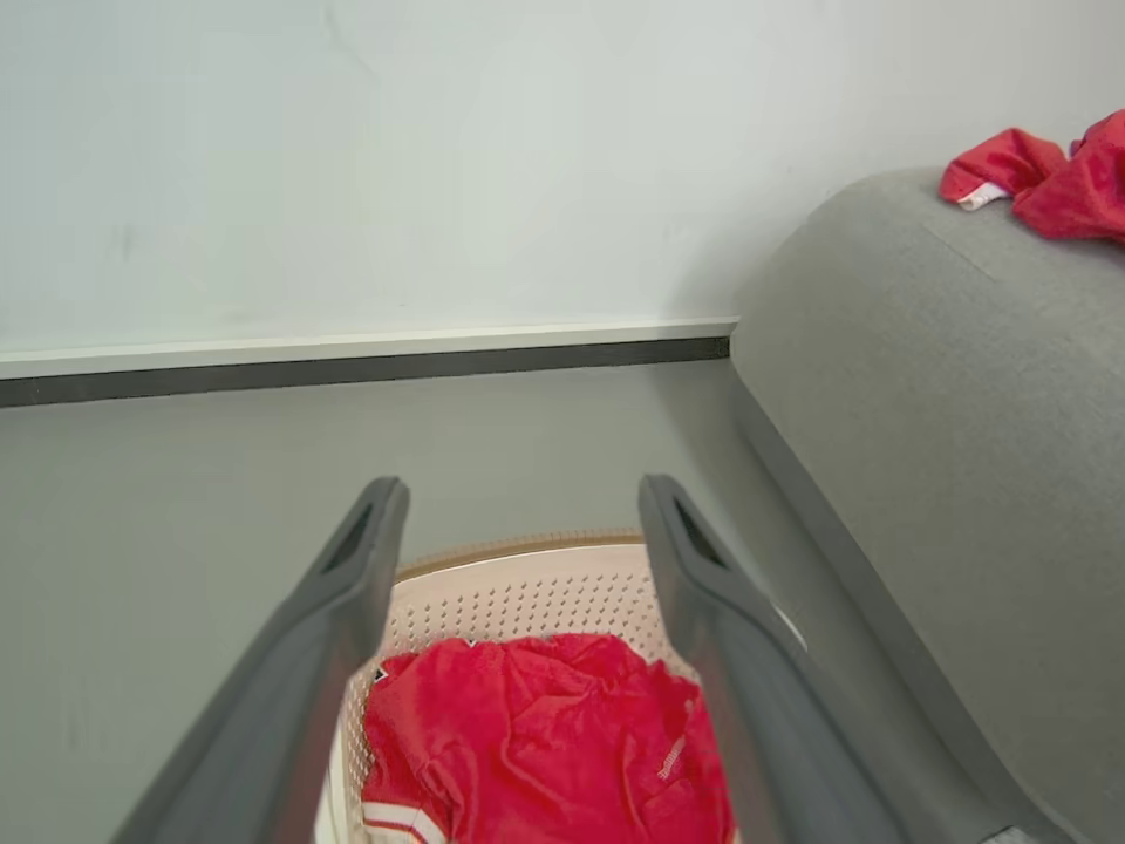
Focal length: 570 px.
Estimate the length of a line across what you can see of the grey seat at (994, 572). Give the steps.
True size ≈ 47.7 cm
Edges: (994, 204), (994, 802)
Size in pixels = 802 − 204 = 598 px
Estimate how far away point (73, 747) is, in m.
0.416
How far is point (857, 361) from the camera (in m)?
0.487
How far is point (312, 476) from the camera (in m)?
0.612
